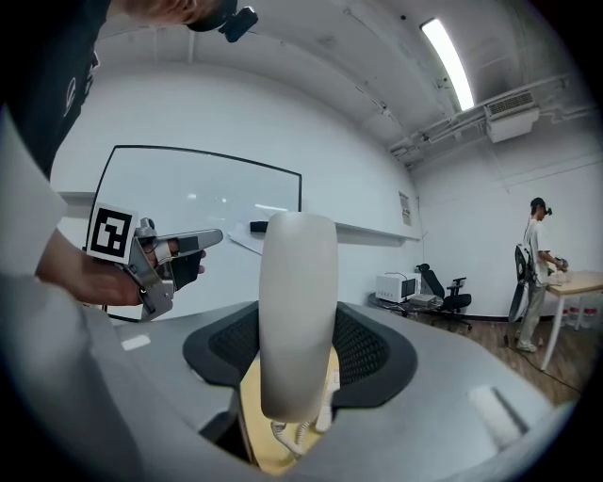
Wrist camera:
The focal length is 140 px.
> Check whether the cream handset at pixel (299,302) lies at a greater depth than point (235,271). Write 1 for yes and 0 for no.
0
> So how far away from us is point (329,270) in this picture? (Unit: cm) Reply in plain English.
The camera is separated from point (329,270) by 8.5 centimeters.
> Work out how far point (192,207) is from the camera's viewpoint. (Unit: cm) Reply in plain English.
The distance between the lens and point (192,207) is 57.6 centimeters.
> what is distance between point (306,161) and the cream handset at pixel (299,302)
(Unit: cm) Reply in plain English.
The segment joining point (306,161) and the cream handset at pixel (299,302) has a length of 126.3 centimeters.
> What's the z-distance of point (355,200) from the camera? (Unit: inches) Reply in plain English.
The z-distance from the camera to point (355,200) is 53.8 inches.
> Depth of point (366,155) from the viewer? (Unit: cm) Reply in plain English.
Point (366,155) lies at roughly 163.8 centimeters from the camera.
